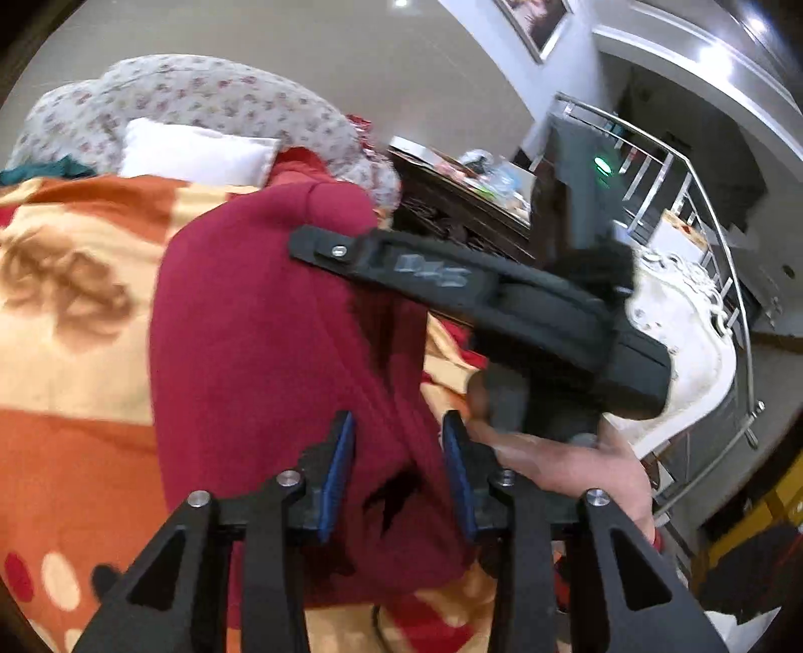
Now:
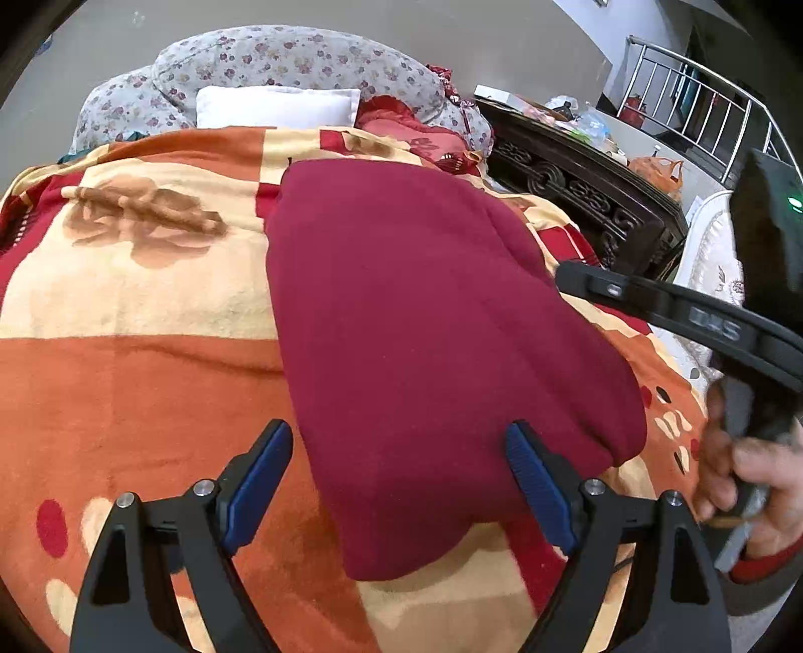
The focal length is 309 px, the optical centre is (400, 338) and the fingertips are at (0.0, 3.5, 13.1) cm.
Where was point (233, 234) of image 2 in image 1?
[138, 315]
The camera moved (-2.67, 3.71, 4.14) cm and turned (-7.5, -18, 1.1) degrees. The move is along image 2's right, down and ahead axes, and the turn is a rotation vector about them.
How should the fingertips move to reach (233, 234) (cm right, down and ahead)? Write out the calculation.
In image 1: (138, 315)
Lens distortion: too large to triangulate
Depth ≈ 20.6 cm
Right of the camera ≈ -13.0 cm
Down from the camera ≈ -8.1 cm
From the fingertips = (right, down, depth) − fingertips = (-13.0, -8.1, 20.6) − (0.0, 3.5, 13.1) = (-13.0, -11.6, 7.5) cm
Between the fingers? no
